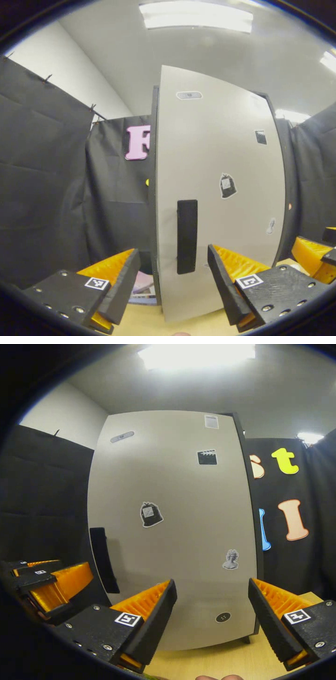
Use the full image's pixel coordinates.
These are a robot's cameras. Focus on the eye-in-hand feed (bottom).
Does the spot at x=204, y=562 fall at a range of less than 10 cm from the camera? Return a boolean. false
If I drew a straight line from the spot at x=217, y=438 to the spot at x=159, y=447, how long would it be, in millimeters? 145 mm
